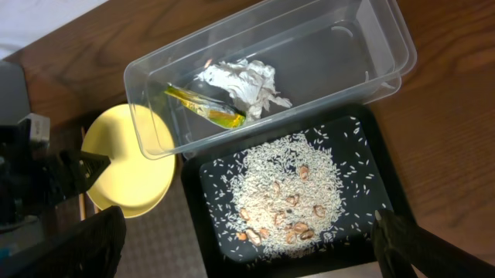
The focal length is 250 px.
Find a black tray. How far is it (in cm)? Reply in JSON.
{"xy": [336, 122], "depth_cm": 34.7}
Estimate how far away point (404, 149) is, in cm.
32.5
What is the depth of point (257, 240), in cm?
36.3
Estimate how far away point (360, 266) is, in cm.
32.4
